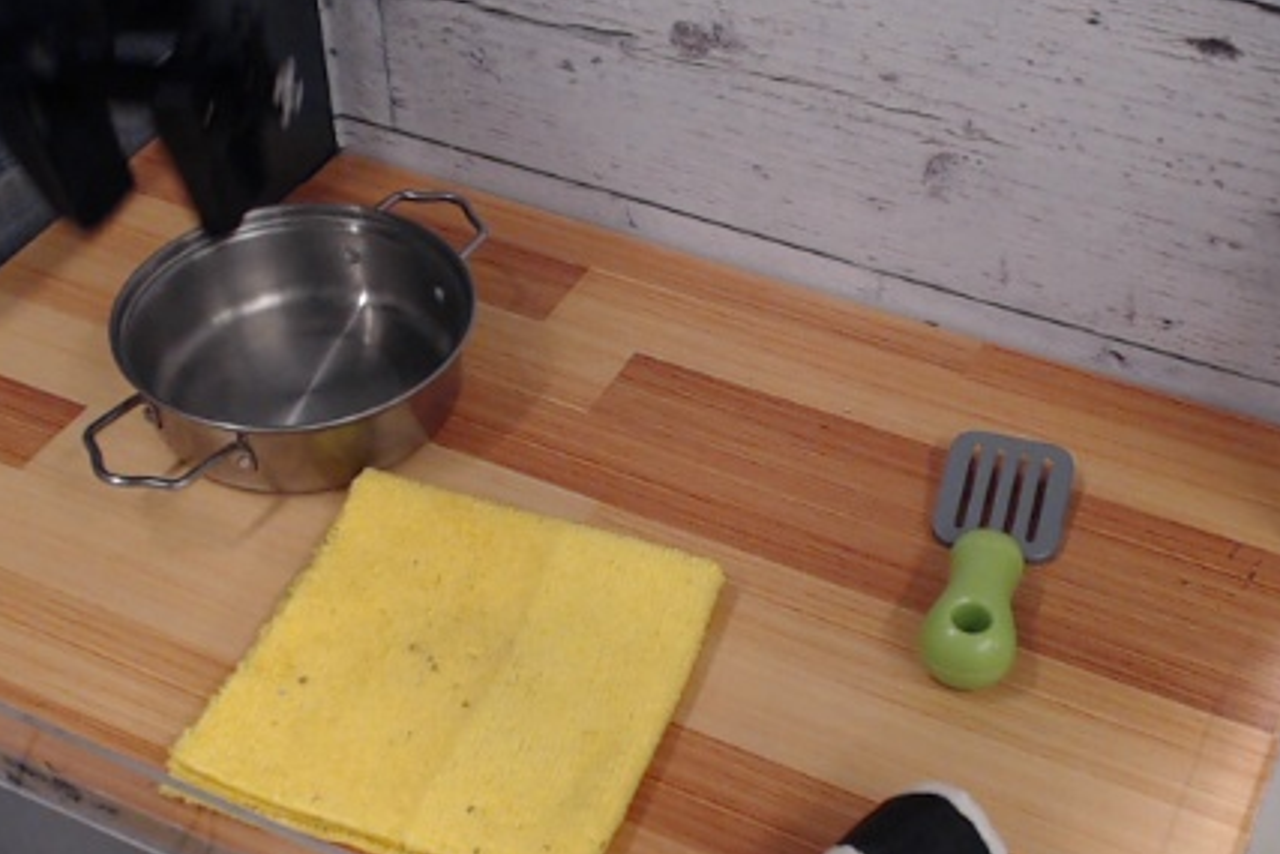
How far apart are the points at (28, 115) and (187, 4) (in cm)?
5.8
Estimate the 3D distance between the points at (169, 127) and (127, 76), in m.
0.02
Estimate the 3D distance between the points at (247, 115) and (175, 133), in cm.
1.8
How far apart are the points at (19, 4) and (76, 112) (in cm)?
4.9
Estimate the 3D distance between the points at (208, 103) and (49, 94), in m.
0.05
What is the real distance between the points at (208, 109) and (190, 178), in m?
0.02
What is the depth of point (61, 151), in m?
0.48
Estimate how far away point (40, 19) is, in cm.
44.5
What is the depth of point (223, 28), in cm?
43.6
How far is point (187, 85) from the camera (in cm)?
44.8
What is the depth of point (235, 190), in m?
0.48
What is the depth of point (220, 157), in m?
0.46
